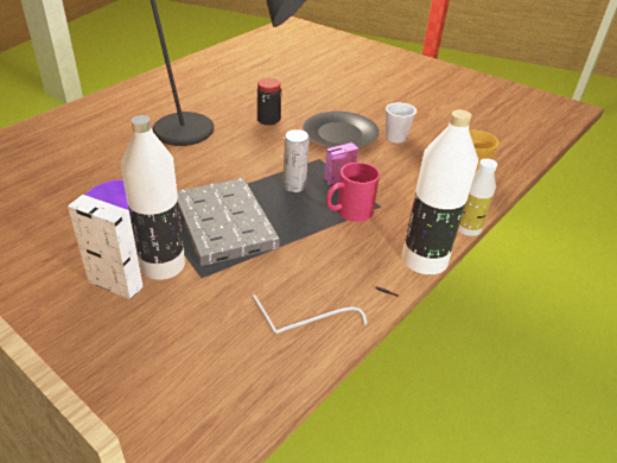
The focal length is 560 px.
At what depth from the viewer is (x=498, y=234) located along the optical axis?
2564mm

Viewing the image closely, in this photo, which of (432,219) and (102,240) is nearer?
(102,240)

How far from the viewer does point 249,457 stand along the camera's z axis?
77.8 cm

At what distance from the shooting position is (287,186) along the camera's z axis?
50.04 inches

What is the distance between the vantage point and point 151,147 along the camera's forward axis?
891 mm

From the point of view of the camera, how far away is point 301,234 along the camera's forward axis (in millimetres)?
1167

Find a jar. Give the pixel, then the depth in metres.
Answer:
(268, 101), 1.469 metres

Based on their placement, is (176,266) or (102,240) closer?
(102,240)

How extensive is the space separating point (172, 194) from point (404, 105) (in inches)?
29.53

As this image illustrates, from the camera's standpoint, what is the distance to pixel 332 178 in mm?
1297

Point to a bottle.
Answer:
[152,202]

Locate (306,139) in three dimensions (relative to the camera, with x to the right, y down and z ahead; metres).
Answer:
(-0.005, -0.195, 1.207)

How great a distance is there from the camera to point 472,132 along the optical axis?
135.0 cm

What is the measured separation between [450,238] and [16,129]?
3.762 ft

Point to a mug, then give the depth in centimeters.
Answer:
[355, 194], 116.6 centimeters

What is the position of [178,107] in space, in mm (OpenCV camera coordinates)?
(-336, -320, 1433)

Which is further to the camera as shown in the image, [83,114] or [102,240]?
[83,114]

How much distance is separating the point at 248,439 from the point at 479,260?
1.813m

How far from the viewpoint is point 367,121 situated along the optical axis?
1.531m

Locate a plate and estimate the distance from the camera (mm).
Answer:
(341,128), 1513 mm

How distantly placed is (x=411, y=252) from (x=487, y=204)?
0.192m
